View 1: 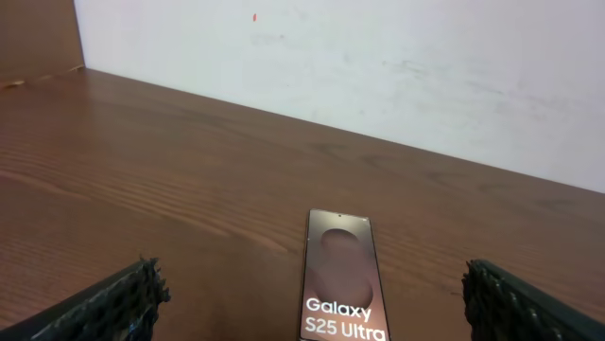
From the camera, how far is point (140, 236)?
30.0cm
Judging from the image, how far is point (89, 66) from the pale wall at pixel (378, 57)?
58.4cm
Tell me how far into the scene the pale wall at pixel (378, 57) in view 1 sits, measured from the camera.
54.2cm
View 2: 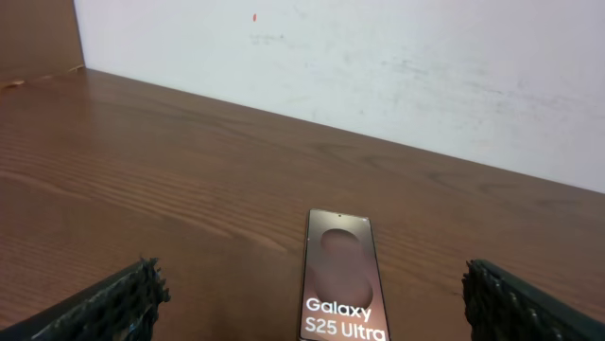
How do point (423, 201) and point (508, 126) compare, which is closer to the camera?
point (423, 201)
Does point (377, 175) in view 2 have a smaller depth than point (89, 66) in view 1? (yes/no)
yes
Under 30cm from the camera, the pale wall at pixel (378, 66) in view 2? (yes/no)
no
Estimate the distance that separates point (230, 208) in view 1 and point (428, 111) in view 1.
41.5cm
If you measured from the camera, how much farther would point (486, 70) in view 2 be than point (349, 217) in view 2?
16.0cm
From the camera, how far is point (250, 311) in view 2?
25.7cm
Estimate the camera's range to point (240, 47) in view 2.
56.9cm
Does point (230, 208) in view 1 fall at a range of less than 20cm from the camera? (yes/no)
no
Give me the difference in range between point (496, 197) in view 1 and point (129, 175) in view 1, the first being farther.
13.0cm
